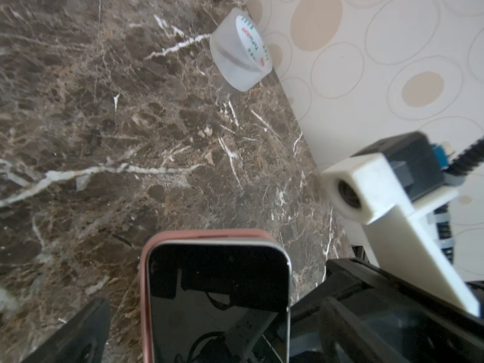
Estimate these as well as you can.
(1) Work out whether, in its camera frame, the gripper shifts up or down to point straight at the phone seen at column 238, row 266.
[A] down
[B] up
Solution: B
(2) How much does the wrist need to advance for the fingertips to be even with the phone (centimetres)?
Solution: 1.1 cm
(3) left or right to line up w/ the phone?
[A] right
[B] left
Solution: A
